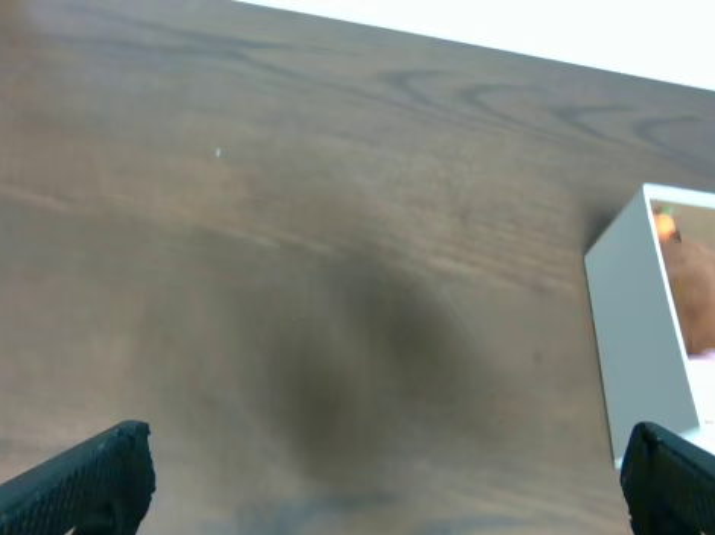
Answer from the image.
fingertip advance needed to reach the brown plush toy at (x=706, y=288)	22.6 centimeters
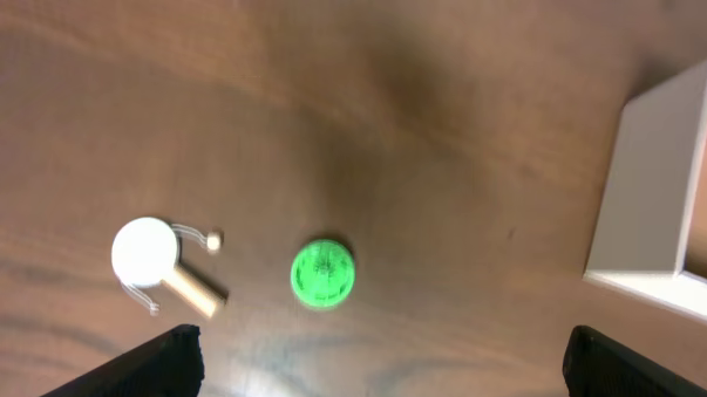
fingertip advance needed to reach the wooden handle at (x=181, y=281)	17.7 centimeters
